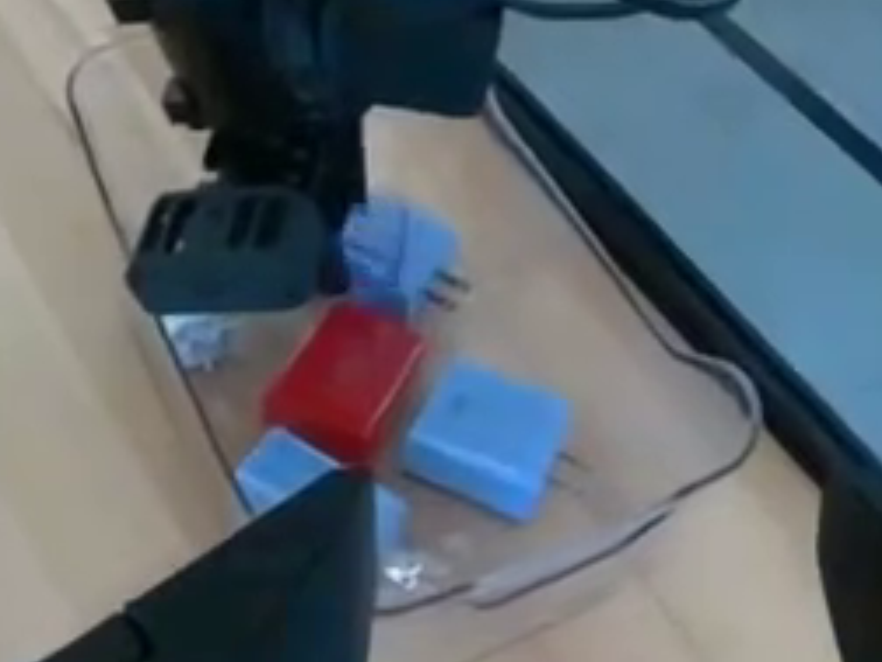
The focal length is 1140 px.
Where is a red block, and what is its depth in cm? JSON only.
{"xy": [337, 394], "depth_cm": 44.7}
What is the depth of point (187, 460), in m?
0.446
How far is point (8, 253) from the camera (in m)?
0.490
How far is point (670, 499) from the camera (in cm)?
47.6
